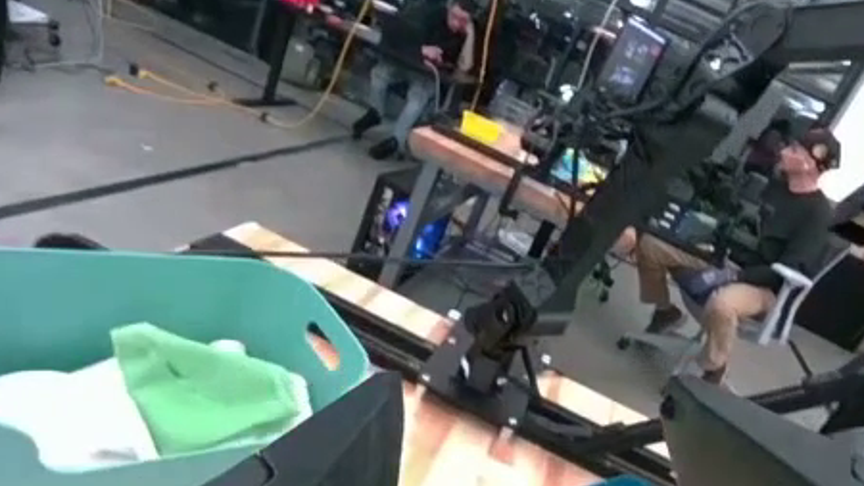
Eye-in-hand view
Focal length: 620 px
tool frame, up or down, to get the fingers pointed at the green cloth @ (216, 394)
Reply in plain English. In gripper coordinates, pointing straight at the green cloth @ (216, 394) requires the gripper to move down.
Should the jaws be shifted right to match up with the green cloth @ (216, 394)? No
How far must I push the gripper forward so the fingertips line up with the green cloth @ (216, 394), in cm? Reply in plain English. Along where the gripper points, the separation between its tips and the green cloth @ (216, 394) is 31.1 cm.
